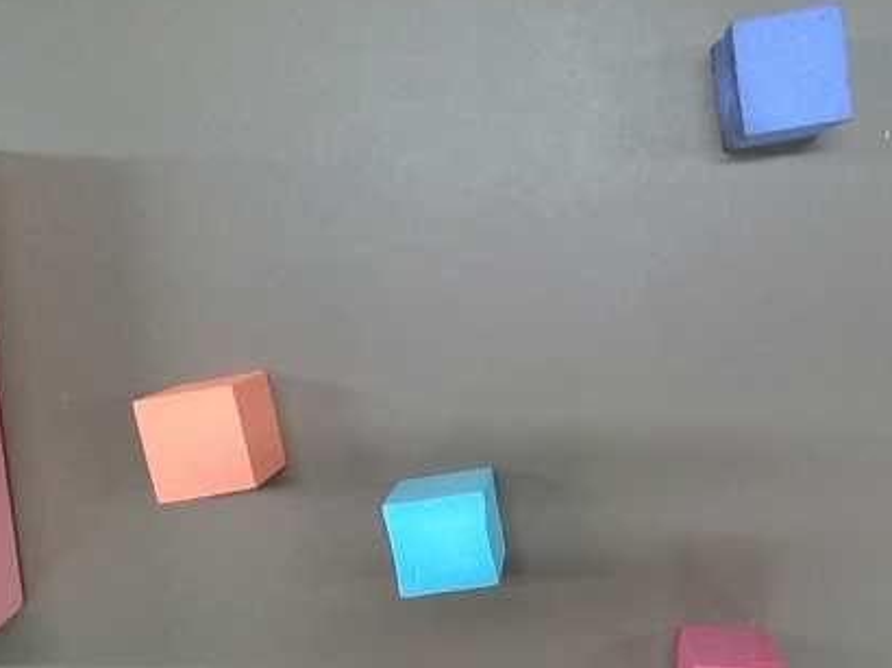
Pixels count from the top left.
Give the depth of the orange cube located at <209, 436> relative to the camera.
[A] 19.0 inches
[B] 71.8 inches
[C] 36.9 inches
A
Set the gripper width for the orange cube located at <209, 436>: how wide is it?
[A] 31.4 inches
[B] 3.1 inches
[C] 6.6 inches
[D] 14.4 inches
B
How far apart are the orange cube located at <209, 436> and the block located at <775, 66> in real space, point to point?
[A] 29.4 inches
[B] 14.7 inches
B
